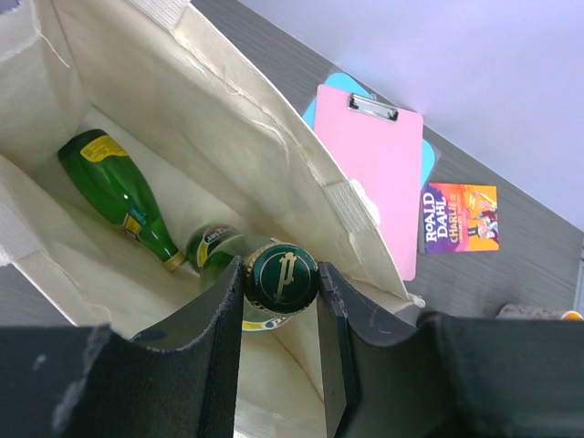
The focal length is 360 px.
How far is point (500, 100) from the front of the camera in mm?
558

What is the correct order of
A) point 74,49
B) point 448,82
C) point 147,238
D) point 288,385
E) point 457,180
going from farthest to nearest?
point 457,180
point 448,82
point 147,238
point 74,49
point 288,385

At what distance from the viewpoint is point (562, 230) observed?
0.82 m

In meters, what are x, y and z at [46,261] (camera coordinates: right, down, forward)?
(-0.125, 0.021, 0.180)

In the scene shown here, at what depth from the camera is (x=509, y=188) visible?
2.488ft

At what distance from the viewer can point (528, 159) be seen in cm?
67.0

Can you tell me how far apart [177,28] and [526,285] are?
2.696 ft

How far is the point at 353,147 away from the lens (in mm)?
604

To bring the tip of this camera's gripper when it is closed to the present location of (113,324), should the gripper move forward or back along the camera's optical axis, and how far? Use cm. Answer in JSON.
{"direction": "forward", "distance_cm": 4.9}

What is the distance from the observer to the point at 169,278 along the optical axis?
42.4 cm

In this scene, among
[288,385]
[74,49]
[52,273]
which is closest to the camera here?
[52,273]

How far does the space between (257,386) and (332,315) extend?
0.19 meters

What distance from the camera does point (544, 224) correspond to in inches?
31.36

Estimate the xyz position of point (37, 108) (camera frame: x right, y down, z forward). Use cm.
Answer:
(-19.1, -8.4, 26.5)

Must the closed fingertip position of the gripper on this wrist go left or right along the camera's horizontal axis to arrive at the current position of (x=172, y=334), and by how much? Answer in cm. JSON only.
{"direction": "left", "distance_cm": 2.1}

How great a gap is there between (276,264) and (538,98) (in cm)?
57.8

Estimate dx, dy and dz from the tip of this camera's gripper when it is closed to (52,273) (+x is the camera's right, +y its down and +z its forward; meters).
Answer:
(-0.118, 0.008, 0.030)

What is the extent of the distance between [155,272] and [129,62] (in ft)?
0.74

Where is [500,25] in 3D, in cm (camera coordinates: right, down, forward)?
(25.9, -24.4, 44.1)

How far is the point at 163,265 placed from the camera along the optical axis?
0.45 metres

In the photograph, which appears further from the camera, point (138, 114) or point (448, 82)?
point (448, 82)

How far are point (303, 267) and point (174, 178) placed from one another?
39.2 cm

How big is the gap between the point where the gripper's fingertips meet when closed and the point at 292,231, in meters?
0.22

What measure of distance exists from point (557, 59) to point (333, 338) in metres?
0.55

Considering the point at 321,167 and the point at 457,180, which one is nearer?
the point at 321,167

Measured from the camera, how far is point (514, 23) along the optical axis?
0.43 meters

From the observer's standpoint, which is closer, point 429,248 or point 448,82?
point 448,82
